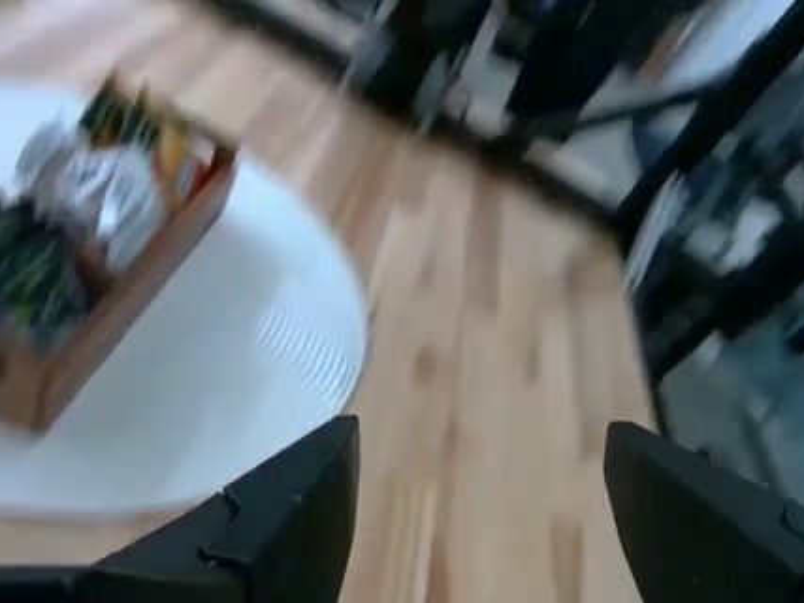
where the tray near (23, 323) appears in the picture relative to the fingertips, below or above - Above.
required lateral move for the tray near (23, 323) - Left.
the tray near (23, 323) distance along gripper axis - 7 inches.
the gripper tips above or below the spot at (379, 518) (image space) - Above.
